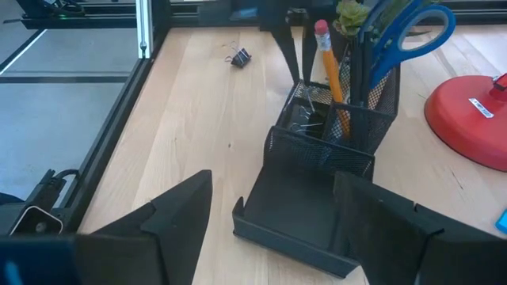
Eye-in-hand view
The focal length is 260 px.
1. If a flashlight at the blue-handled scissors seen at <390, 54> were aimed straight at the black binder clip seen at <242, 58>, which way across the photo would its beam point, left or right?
left
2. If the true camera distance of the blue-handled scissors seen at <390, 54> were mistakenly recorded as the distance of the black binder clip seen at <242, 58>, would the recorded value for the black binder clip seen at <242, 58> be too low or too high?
too low
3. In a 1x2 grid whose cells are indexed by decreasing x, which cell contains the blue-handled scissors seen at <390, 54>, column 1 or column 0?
column 0
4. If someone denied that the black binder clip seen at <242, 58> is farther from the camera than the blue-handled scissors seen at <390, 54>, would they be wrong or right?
wrong
